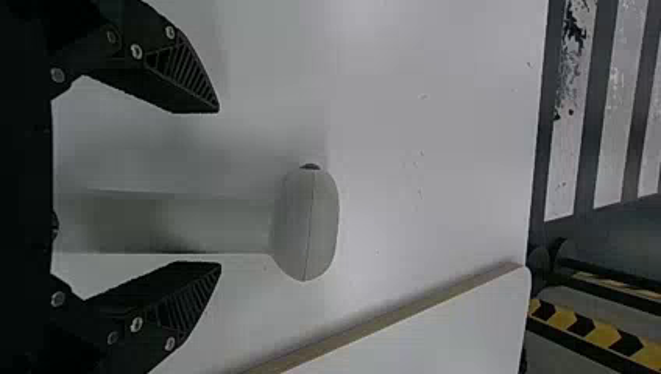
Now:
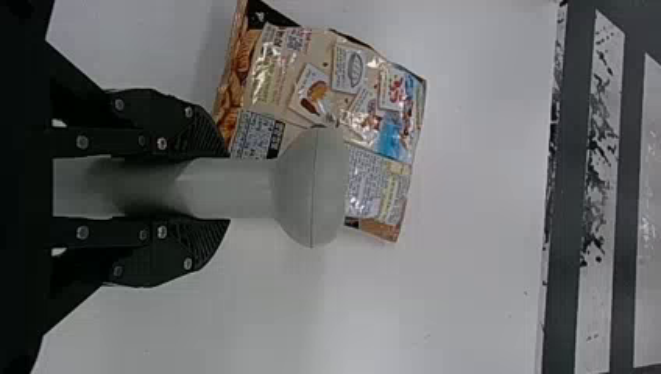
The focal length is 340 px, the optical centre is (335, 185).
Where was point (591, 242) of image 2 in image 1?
[565, 95]
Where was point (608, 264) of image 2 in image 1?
[579, 115]
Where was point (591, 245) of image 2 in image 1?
[565, 98]
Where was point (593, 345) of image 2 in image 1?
[561, 192]
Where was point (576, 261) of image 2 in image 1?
[550, 115]
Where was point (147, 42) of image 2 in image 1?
out of view
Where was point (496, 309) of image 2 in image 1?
[498, 76]
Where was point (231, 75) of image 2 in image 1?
out of view
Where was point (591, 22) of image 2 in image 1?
out of view
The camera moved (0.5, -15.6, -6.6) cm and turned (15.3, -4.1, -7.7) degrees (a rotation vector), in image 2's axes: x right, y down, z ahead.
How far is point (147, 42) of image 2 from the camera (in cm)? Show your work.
Match in image 1: out of view, so can't triangulate
Estimated depth ≈ 25.6 cm
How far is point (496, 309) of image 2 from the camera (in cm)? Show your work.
Match in image 1: (498, 76)
Lens distortion: small
With the camera's turn undone = (498, 76) rotated by (-15.3, 4.1, 7.7) degrees = (529, 192)
Shift in y = 192 − 309 = -117 px
Pixels from centre = 192 − 185 = 7 px
Depth = (focal length × move down − pixels from centre × move ahead) / shift = (340 × (-15.6) − 7 × (-6.6)) / (-117) = (-5304 − (-46.2)) / (-117) = -5257.8 / (-117) = 44.9 cm
